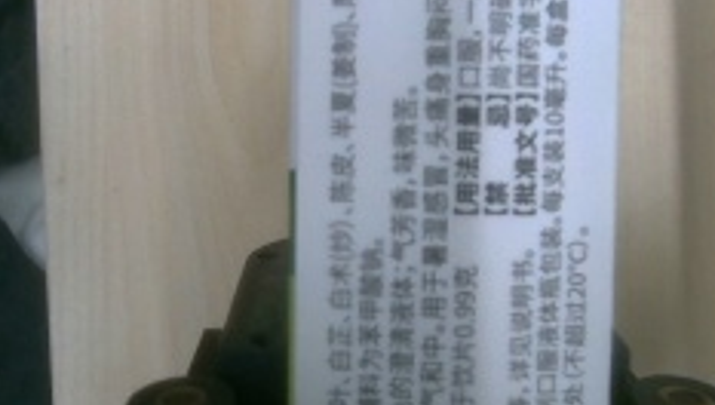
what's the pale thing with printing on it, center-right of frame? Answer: medicine box
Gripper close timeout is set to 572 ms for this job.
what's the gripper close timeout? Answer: 572 ms
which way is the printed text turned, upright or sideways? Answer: sideways
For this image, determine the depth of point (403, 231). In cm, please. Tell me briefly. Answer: The depth is 6.2 cm.
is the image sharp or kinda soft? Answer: It's soft and a bit blurry, though the larger print is still readable.
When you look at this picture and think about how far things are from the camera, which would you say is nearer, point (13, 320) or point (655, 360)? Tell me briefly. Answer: Point (655, 360) is nearer the lens.
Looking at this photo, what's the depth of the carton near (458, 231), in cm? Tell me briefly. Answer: 6.3 cm from the camera.
